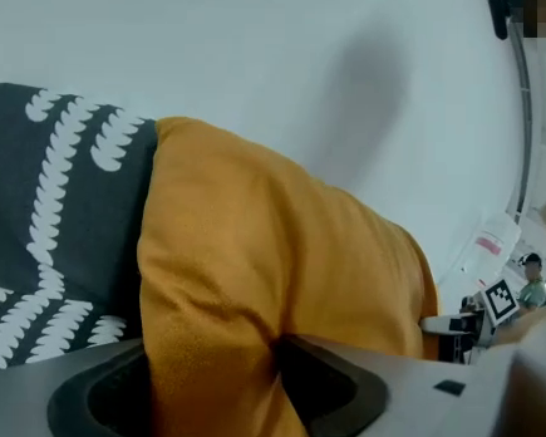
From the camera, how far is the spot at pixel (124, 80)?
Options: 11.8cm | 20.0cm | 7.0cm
20.0cm
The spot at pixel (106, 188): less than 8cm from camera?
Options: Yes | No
No
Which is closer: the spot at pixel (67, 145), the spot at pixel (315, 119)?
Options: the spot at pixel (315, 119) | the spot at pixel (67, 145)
the spot at pixel (67, 145)
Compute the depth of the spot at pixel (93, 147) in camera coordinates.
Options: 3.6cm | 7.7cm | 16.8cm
16.8cm
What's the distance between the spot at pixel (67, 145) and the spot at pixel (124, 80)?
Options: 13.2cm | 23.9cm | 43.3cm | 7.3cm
13.2cm
